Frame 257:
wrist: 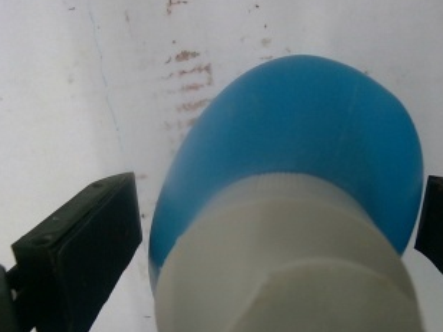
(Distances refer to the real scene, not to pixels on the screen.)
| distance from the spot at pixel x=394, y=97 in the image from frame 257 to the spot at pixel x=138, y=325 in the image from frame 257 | 26 cm |
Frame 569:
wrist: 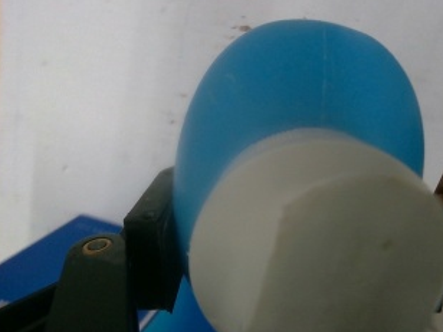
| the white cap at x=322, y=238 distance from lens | 5 cm |
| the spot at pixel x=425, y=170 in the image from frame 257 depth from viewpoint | 21 cm |
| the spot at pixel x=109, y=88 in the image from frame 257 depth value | 22 cm |
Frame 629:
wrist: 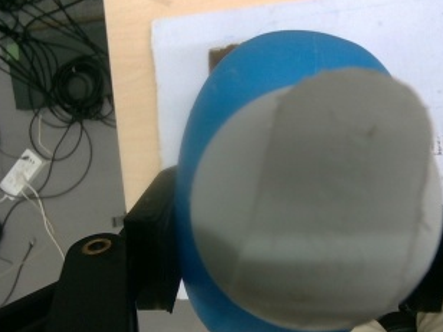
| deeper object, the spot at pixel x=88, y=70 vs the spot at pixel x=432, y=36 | The spot at pixel x=88, y=70 |
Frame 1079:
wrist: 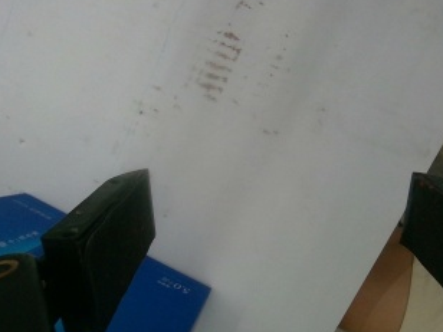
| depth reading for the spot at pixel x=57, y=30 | 35 cm |
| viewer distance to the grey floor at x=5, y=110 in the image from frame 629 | 141 cm |
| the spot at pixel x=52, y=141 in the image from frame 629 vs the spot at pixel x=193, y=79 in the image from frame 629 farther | The spot at pixel x=52, y=141 in the image from frame 629 |
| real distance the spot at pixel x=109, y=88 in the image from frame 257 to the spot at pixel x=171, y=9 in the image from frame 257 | 7 cm |
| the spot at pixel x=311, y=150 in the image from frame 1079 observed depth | 31 cm |
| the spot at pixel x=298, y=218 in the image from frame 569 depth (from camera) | 5 cm |
